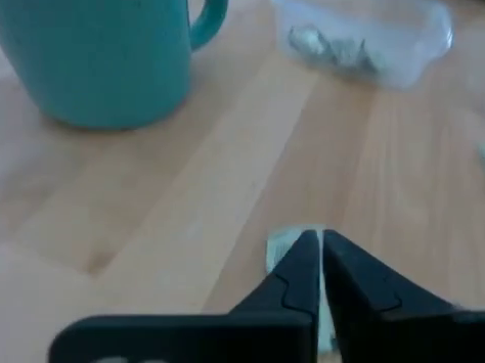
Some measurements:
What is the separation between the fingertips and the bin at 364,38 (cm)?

20.8 cm

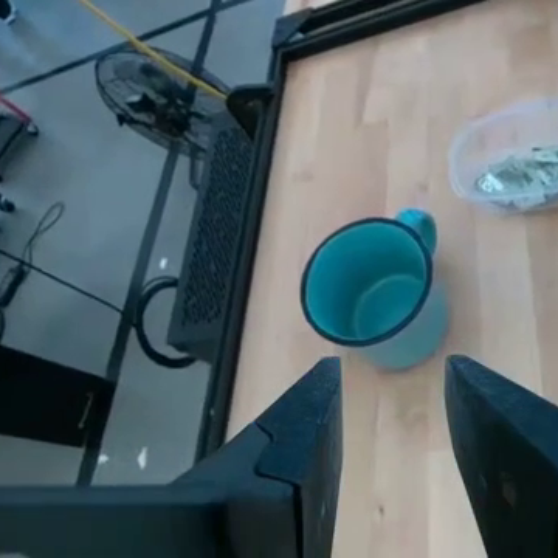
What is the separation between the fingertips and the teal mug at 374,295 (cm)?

37.9 cm

